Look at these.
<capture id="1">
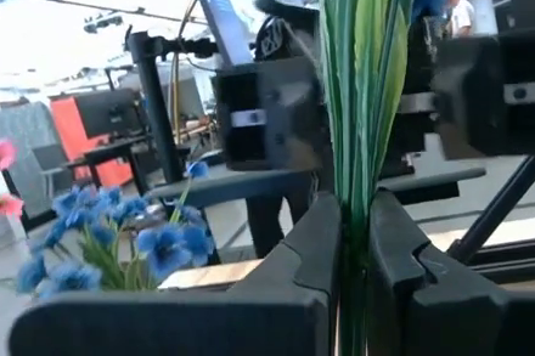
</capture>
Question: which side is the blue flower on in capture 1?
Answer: Left

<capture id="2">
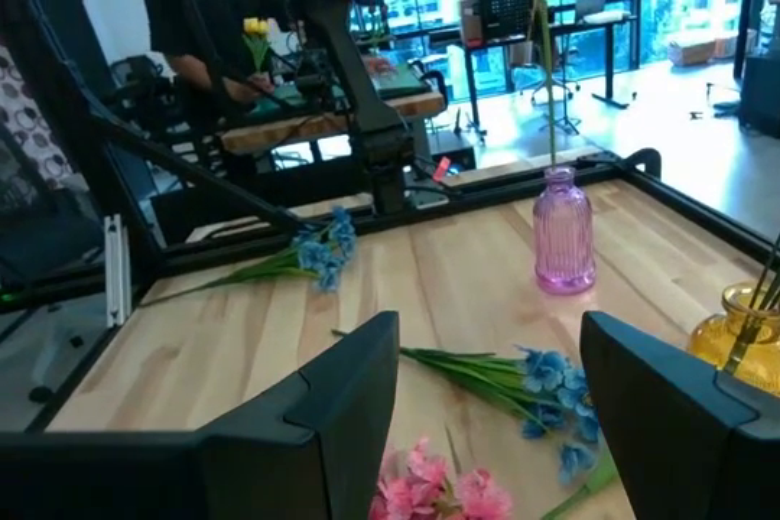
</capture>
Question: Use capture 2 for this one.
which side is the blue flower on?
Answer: Right

